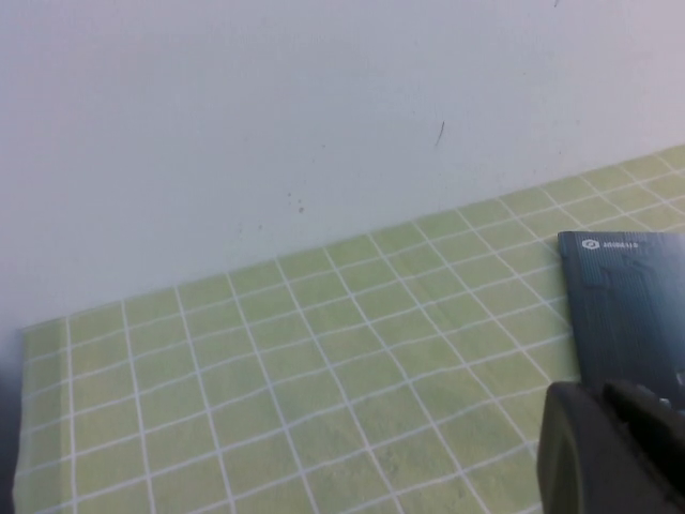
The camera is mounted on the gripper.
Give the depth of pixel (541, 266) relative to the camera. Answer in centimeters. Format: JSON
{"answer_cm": 62.4}
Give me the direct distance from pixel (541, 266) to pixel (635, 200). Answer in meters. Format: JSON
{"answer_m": 0.169}
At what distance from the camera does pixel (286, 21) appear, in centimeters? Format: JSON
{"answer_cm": 51.4}
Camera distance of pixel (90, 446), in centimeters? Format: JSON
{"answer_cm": 48.4}
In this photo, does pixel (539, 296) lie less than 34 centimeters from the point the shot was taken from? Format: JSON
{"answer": false}
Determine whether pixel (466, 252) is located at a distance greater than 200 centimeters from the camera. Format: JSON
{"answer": false}
